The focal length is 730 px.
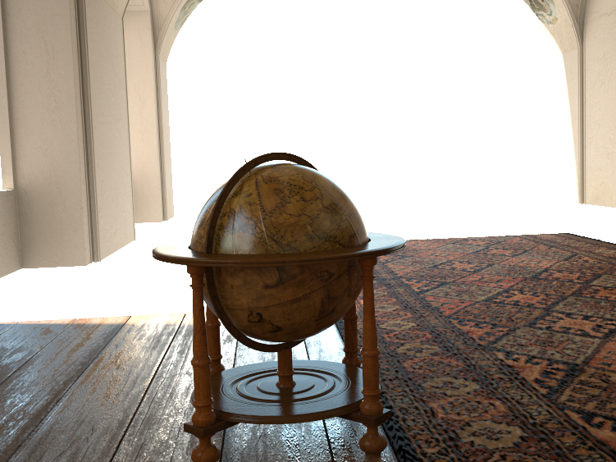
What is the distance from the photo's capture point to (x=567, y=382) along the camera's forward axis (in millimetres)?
4302

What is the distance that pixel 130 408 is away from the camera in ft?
14.0

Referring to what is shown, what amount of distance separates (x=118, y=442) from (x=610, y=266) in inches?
263

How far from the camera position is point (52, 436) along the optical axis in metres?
3.87

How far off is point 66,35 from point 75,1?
62cm

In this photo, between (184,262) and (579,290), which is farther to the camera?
(579,290)

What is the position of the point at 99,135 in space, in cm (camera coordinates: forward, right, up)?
(1142, -325, 148)

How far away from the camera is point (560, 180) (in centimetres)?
2076

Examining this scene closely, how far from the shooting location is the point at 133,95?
18.1 m

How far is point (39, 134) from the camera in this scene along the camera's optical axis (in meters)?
10.4

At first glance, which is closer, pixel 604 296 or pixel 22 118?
pixel 604 296

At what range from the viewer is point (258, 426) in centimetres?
388

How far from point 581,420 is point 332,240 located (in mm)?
1616

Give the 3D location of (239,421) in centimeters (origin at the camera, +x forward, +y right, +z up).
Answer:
(336, -32, -87)

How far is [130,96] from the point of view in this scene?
59.4ft

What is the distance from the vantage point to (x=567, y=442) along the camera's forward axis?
11.2 ft

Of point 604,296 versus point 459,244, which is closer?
point 604,296

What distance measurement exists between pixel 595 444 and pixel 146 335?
3820mm

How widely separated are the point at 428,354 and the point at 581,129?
16081 mm

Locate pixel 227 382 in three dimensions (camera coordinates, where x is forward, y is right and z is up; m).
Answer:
(3.87, -0.42, -0.80)

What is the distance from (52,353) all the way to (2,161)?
5593mm

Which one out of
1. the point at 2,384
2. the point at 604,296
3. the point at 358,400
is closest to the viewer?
the point at 358,400

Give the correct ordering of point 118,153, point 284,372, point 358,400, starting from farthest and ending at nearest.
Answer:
point 118,153
point 284,372
point 358,400
